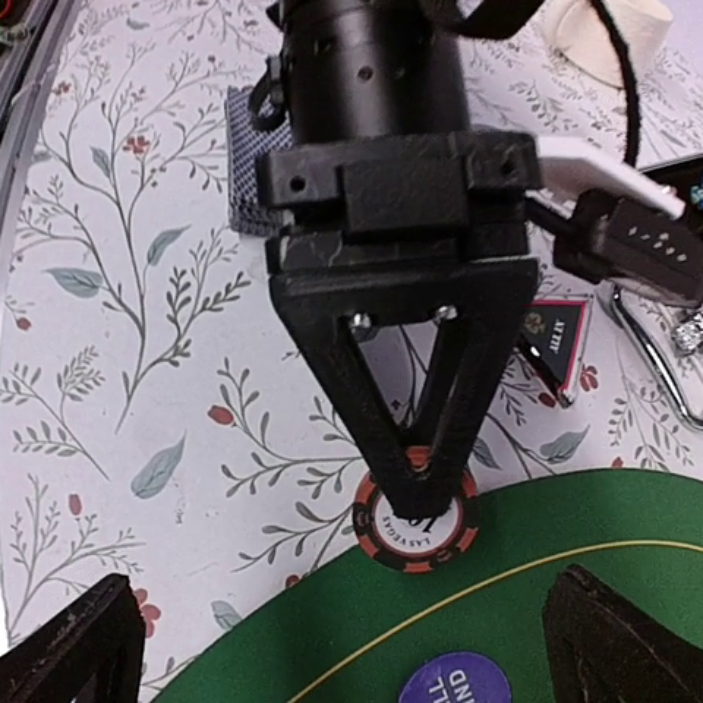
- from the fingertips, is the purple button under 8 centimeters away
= no
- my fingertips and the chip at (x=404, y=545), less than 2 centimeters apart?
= no
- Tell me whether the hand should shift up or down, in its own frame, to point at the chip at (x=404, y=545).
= down
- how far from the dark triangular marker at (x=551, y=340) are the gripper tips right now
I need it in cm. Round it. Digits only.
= 18
